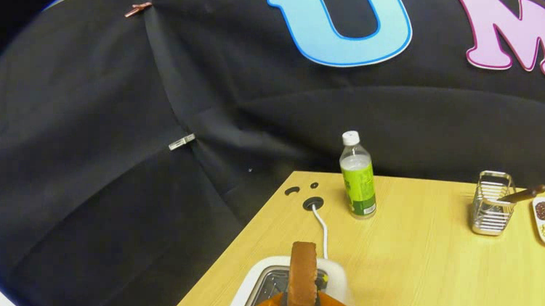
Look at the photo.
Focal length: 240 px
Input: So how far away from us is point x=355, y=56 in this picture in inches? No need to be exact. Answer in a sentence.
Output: It's about 20 inches away.
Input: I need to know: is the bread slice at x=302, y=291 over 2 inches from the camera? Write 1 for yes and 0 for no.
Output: 1
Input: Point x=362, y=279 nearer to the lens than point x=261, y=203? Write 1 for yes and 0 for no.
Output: 1
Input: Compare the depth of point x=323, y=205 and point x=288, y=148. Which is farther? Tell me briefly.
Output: Point x=288, y=148.
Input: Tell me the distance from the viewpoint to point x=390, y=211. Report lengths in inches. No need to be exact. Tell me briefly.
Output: About 18 inches from the camera.
